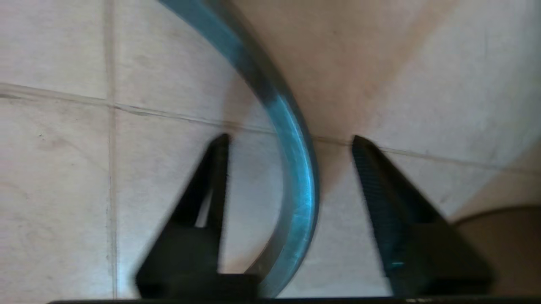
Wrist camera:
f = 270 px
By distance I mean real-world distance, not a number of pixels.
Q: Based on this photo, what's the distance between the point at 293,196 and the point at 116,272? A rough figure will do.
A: 13cm
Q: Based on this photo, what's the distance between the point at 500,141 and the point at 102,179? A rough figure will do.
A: 21cm
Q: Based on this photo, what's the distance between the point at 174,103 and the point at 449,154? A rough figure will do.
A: 14cm
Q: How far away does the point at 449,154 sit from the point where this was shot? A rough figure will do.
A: 14cm
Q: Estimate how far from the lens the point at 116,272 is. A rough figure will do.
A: 17cm
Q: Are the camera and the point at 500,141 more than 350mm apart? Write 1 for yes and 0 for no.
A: 0
